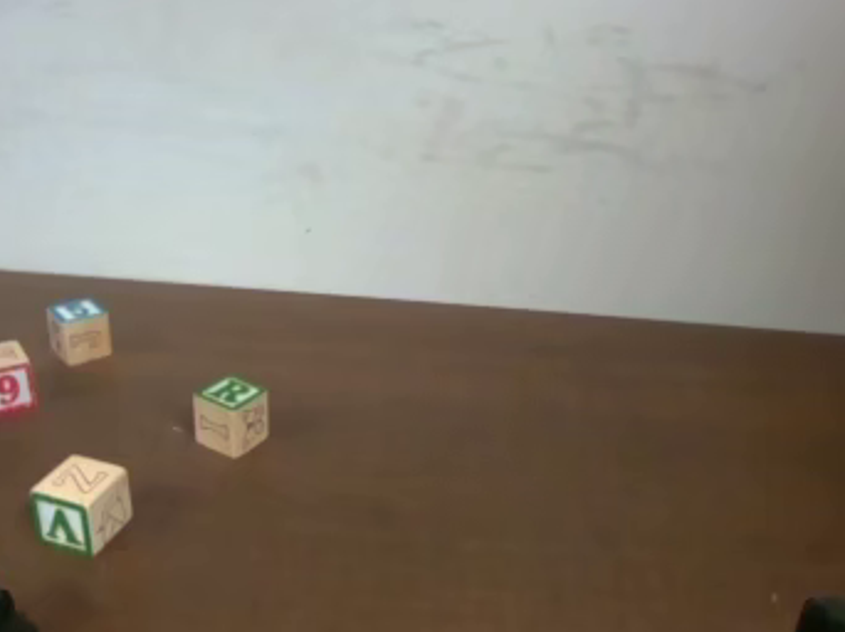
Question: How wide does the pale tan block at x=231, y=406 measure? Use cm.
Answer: ~4.1 cm

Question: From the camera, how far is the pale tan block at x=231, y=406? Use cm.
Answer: ~42.6 cm

